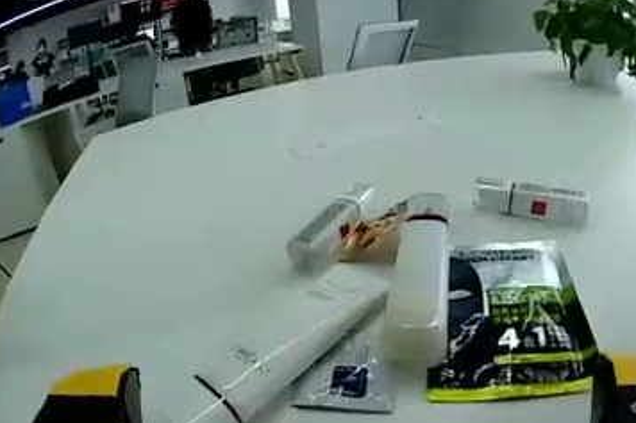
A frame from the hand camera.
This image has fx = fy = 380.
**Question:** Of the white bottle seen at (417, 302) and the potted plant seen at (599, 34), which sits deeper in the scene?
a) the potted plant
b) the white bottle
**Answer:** a

